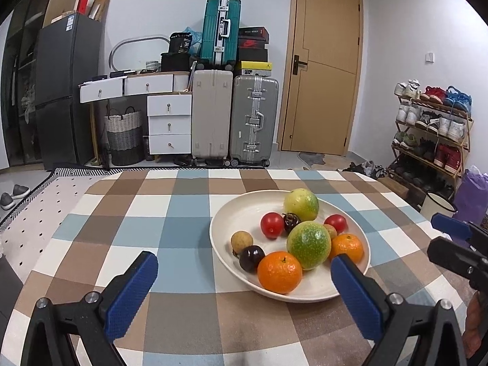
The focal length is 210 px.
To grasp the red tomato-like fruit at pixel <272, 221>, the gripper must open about 29 millimetres.
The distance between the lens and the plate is 305 millimetres.
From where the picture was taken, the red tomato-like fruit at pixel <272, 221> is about 253 millimetres away.
